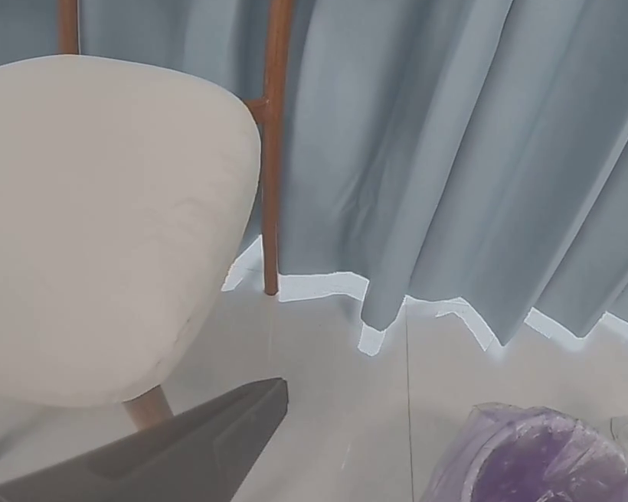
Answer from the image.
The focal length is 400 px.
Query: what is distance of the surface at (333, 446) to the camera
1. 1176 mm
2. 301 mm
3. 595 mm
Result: 3
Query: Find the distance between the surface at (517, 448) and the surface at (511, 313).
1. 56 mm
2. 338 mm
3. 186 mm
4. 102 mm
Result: 2
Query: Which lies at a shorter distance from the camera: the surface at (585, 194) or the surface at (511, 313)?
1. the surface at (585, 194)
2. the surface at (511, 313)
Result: 1
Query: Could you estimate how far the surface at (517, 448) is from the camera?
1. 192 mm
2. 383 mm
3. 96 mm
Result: 2
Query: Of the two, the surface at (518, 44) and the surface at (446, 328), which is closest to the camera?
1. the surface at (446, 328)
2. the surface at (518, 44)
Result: 2
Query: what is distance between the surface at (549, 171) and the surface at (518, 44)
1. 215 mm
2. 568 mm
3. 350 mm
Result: 1
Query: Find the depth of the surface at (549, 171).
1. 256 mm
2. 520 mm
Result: 2
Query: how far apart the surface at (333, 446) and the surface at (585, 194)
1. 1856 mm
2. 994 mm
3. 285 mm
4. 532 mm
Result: 4
